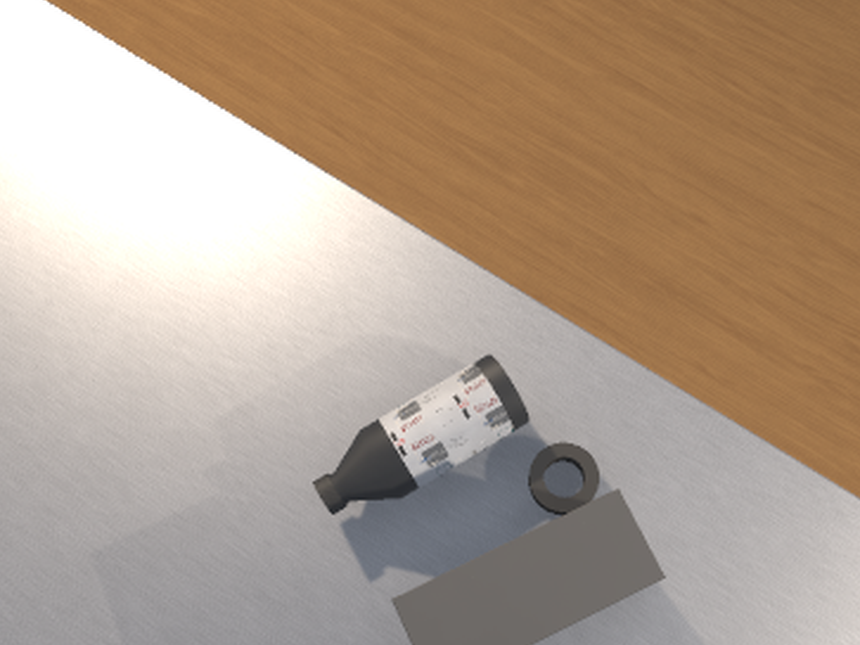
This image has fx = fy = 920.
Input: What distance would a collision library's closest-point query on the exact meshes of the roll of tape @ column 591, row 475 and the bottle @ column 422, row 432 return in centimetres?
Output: 2.4
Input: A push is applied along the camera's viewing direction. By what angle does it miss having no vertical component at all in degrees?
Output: 70
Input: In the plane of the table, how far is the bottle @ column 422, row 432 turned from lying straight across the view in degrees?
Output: 30
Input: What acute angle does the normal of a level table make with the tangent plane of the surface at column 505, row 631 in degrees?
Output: 90
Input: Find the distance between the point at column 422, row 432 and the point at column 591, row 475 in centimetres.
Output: 13.7
